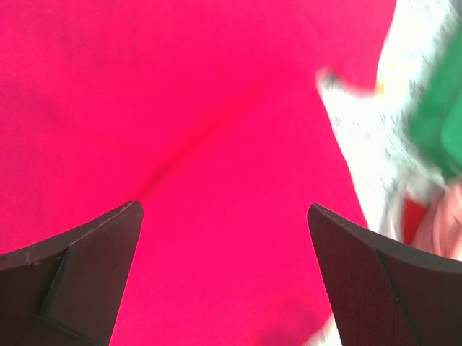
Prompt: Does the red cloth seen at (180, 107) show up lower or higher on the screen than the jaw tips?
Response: In the image, the red cloth seen at (180, 107) appears higher than the jaw tips.

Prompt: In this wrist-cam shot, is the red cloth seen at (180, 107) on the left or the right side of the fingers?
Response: Left, I think.

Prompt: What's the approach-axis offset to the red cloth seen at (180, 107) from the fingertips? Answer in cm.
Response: I'd say 14.3 centimetres.

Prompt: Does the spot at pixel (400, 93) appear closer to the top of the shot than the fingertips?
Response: Yes.

